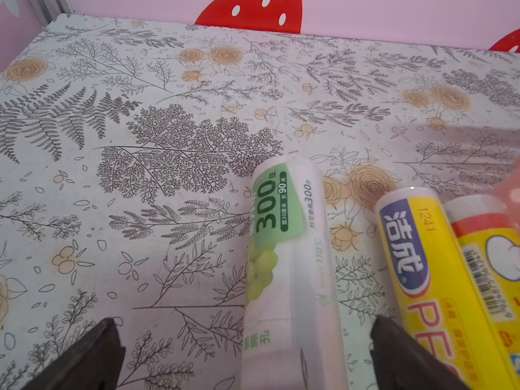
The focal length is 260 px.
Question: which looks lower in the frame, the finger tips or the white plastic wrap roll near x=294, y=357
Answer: the white plastic wrap roll near x=294, y=357

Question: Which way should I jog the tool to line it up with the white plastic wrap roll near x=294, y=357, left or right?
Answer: right

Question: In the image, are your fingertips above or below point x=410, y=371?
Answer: above

